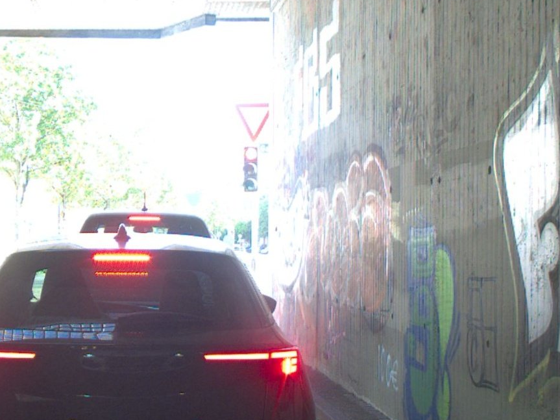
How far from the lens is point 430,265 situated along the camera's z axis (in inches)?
308

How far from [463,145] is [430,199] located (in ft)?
2.50

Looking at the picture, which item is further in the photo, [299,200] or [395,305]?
[299,200]

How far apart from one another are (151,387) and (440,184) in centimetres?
386

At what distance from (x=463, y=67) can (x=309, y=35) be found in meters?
5.98

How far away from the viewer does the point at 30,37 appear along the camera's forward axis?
17270 millimetres

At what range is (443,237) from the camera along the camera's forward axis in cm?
749

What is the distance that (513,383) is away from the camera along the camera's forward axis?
6.19 m

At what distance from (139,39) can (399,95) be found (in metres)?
9.69

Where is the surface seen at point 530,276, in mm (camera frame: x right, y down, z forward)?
(1387, 356, 6018)

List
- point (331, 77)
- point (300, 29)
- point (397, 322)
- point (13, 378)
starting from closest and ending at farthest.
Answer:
point (13, 378) → point (397, 322) → point (331, 77) → point (300, 29)

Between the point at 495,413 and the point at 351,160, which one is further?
the point at 351,160

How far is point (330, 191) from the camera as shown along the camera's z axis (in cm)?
1149

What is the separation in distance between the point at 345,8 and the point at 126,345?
7180mm

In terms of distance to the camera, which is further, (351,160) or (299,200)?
(299,200)

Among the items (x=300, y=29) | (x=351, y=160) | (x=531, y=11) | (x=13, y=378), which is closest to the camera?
(x=13, y=378)

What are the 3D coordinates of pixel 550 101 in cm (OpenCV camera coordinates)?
(142, -54, 572)

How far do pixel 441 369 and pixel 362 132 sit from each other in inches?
123

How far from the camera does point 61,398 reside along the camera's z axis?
4197 millimetres

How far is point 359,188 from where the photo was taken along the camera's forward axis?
33.3ft

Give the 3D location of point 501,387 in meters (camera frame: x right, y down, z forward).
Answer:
(1.31, 1.01, 6.37)

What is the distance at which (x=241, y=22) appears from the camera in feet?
55.6

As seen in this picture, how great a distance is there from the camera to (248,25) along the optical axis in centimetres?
1706
